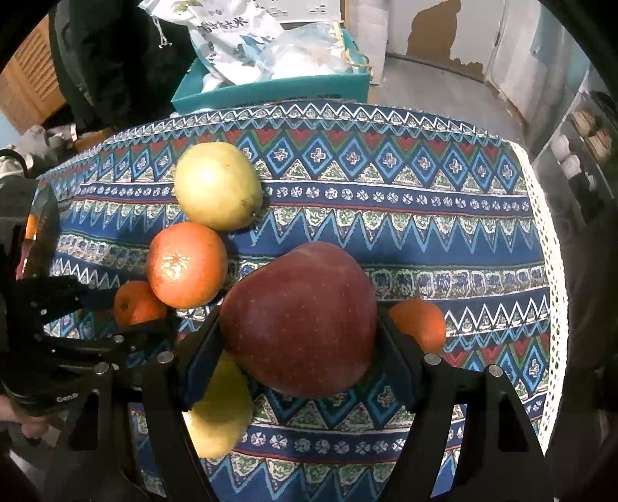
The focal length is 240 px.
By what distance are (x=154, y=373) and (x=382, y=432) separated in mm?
154

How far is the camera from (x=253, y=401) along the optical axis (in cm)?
14.5

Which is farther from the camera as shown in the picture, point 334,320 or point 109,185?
point 109,185

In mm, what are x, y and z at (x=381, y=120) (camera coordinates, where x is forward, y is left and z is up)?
(212, -86, 135)

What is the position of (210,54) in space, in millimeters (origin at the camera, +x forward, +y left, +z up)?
(327, 174, 384)

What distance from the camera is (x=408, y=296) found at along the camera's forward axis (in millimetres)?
168

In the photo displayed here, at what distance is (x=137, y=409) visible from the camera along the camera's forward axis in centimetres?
13.5

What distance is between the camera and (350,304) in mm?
81

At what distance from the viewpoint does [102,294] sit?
0.601 feet

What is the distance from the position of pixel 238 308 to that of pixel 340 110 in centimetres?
22.3

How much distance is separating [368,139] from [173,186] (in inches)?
8.25

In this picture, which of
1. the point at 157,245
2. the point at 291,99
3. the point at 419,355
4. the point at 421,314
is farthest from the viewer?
the point at 291,99

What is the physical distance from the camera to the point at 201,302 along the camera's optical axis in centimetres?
15.4

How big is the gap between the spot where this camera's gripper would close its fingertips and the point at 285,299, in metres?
0.055

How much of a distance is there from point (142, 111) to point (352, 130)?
62.8 centimetres

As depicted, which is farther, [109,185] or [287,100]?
[287,100]

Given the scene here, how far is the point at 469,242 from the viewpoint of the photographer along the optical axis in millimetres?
173

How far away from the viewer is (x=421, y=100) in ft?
2.653

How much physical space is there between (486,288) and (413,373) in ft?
0.493

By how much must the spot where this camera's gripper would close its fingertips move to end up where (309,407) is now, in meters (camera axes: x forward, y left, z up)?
(0.013, -0.006, -0.075)

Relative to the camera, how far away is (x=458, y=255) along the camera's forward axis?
0.172 meters

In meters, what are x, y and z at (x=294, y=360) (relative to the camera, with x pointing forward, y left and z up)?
(0.075, 0.001, -0.038)

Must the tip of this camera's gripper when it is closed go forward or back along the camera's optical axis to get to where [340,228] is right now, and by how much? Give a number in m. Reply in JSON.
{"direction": "forward", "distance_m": 0.067}

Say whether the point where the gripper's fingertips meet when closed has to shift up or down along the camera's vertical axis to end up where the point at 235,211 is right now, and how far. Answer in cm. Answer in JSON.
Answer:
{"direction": "up", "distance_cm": 6.5}

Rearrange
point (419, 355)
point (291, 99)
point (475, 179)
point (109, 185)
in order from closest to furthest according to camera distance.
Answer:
point (419, 355) < point (475, 179) < point (109, 185) < point (291, 99)

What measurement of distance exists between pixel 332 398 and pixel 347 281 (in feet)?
0.361

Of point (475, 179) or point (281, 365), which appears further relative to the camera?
point (475, 179)
